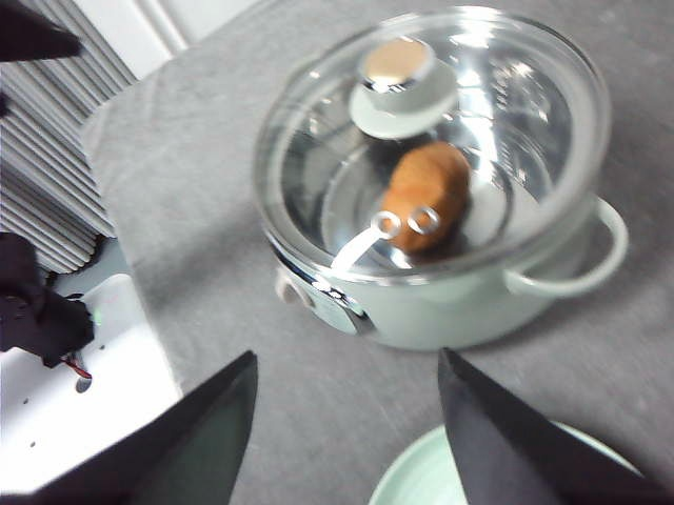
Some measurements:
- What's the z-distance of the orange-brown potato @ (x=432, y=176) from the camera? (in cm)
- 34.6 centimeters
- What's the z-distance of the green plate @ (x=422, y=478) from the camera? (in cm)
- 33.3 centimeters
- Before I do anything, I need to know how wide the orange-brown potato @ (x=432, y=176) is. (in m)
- 0.060 meters
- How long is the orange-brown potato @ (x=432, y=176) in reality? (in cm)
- 8.9 centimeters
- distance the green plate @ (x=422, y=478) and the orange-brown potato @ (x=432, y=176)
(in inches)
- 8.4 inches
